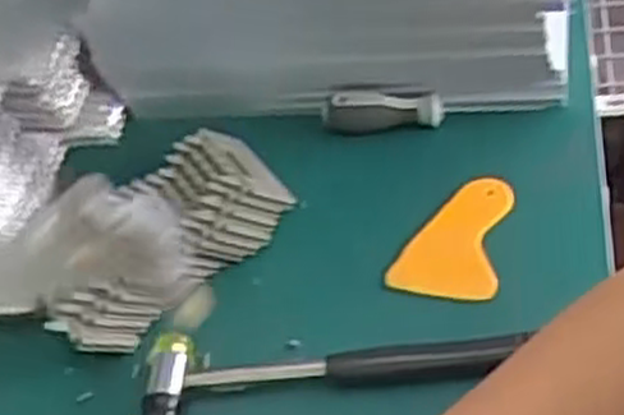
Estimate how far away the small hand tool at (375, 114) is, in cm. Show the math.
Opposite edges: (321, 113), (444, 108)
Real span parallel to the image plane ≈ 9.1 cm
Span in pixels = sqrt((444 - 321)^2 + (113 - 108)^2) = 123 px
Focal length ≈ 980 px
Depth = focal length * real span / span in pixels = 980 * 9.1 / 123 = 72.5 cm
